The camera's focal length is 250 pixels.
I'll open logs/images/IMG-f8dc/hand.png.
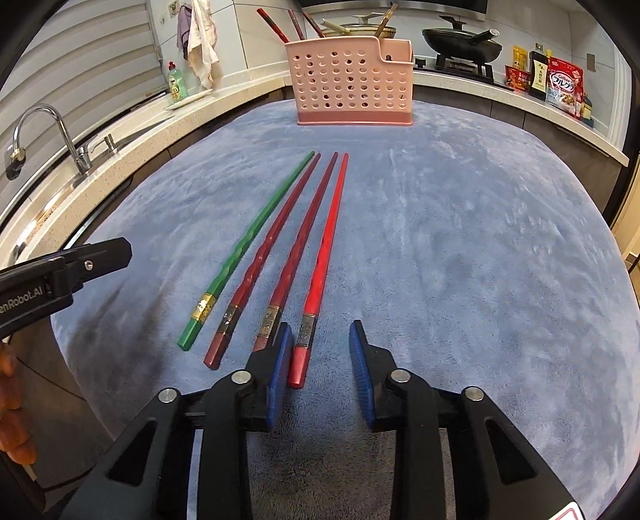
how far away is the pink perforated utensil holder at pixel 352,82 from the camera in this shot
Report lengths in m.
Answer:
0.281 m
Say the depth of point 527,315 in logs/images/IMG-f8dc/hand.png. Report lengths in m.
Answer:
0.115 m
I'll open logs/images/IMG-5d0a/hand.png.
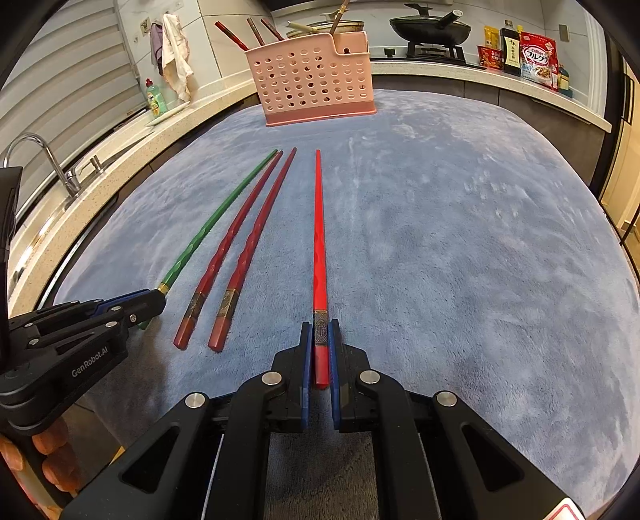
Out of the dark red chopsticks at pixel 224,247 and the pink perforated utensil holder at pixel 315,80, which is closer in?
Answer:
the dark red chopsticks
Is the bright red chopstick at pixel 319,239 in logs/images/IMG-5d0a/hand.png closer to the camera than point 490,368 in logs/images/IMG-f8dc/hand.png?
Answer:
no
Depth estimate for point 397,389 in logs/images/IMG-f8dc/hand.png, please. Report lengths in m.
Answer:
0.072 m
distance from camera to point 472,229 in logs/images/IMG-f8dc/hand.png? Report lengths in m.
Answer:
0.166 m
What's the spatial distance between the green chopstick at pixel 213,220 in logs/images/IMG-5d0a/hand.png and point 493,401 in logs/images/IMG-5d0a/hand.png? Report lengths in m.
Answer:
0.242 m
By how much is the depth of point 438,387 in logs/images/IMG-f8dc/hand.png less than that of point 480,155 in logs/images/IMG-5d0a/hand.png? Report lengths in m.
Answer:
0.110 m
